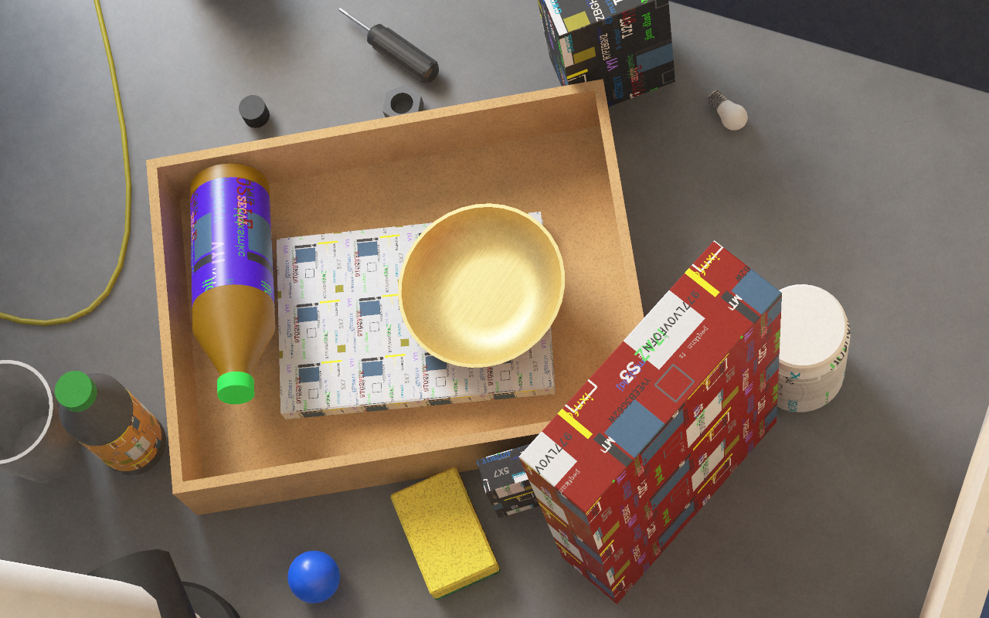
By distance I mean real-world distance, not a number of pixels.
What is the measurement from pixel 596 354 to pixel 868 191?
0.274 m

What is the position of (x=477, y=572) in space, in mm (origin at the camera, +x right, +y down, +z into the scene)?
(-14, 213, 1588)

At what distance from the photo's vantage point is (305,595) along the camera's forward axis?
1.593 meters

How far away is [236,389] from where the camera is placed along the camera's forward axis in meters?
1.594

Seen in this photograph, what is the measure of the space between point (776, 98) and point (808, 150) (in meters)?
0.057

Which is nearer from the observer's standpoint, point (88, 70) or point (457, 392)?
point (457, 392)

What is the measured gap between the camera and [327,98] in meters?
1.777

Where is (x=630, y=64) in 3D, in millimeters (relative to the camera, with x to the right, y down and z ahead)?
(117, -209, 1678)

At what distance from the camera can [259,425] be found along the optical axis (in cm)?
167.8

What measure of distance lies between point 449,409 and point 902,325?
1.270 ft

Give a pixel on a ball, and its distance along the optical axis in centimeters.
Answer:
(314, 576), 158.8 centimeters

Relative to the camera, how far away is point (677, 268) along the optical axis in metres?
1.682

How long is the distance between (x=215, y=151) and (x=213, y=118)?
4.07 inches

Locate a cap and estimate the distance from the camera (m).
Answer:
(253, 111), 1.760 m

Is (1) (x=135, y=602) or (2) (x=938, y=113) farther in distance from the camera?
(2) (x=938, y=113)

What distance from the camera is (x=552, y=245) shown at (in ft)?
5.375

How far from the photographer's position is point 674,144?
1720mm

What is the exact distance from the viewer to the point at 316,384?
1.664 meters

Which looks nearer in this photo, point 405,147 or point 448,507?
point 448,507
